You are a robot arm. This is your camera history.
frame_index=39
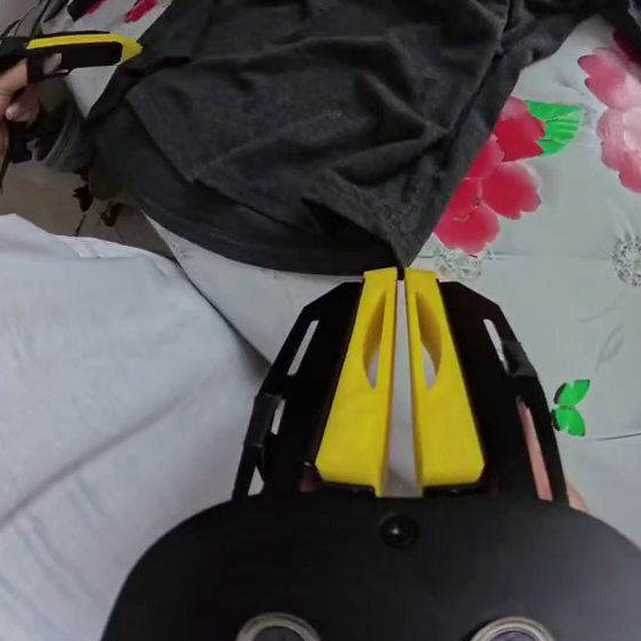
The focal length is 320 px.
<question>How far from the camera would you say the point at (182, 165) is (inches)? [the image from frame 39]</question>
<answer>9.0 inches.</answer>
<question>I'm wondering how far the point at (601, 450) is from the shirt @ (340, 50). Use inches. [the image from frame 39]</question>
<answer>13.2 inches.</answer>
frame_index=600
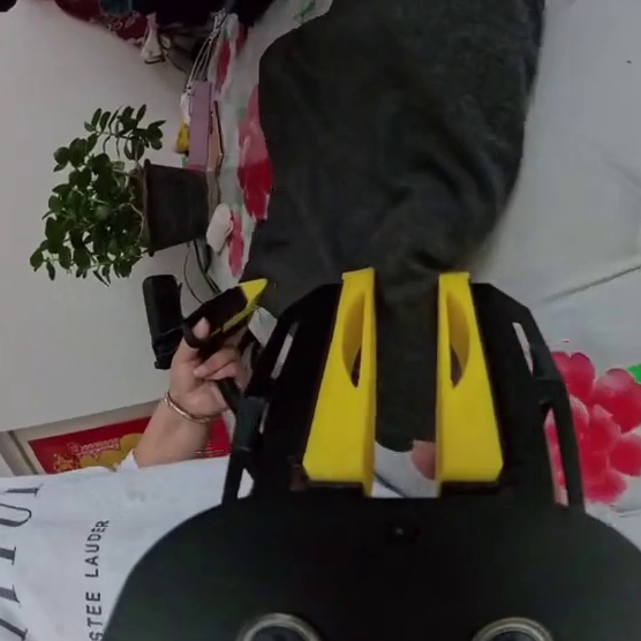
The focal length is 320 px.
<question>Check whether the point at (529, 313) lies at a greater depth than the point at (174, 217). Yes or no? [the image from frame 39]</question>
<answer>No.</answer>
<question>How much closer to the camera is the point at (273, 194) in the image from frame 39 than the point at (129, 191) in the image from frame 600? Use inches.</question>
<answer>16.8 inches.</answer>
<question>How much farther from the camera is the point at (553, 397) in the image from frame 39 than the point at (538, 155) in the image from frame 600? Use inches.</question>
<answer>2.0 inches.</answer>
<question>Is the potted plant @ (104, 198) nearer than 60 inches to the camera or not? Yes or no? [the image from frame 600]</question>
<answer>Yes.</answer>
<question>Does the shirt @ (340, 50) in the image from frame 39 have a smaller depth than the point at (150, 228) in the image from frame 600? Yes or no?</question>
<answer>Yes.</answer>
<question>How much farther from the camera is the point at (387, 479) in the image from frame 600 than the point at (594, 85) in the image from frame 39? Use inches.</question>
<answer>5.3 inches.</answer>
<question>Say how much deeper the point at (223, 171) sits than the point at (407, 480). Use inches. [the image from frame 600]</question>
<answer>15.2 inches.</answer>
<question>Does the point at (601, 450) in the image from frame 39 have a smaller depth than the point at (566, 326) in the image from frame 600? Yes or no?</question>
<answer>No.</answer>
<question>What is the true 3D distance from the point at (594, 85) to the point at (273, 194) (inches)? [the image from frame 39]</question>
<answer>9.6 inches.</answer>
